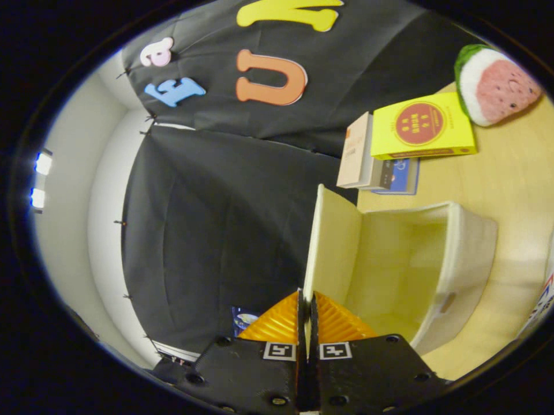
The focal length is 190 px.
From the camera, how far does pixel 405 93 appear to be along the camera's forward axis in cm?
37.9

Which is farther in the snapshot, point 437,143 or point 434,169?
point 434,169

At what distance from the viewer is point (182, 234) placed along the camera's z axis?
3.134 feet

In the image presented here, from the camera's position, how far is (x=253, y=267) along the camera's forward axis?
988 millimetres

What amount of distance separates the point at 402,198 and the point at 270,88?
0.680m

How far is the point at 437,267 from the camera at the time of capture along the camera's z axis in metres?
0.225

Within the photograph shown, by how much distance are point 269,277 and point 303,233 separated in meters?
0.351

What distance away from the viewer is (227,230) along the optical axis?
38.74 inches

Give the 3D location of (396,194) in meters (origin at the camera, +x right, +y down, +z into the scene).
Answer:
(0.329, -0.045, 0.443)

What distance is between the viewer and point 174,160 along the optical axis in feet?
3.164

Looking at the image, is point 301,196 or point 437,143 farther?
point 301,196

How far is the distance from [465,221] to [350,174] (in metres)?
0.423

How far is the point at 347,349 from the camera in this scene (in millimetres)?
53

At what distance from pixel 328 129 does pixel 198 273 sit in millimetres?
1110

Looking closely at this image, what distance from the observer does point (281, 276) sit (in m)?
0.998

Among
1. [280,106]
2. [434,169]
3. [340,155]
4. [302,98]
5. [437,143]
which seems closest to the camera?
[437,143]

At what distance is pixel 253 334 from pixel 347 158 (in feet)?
2.049

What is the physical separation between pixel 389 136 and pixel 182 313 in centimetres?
148.9

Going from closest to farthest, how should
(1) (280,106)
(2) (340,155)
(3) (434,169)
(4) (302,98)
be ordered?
1. (3) (434,169)
2. (4) (302,98)
3. (1) (280,106)
4. (2) (340,155)

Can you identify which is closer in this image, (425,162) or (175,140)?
(425,162)

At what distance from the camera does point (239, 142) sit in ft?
3.214

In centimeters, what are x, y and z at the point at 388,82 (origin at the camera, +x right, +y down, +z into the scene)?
(32.1, -47.0, 37.5)

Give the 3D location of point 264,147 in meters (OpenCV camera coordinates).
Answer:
(-0.079, -0.380, 0.983)
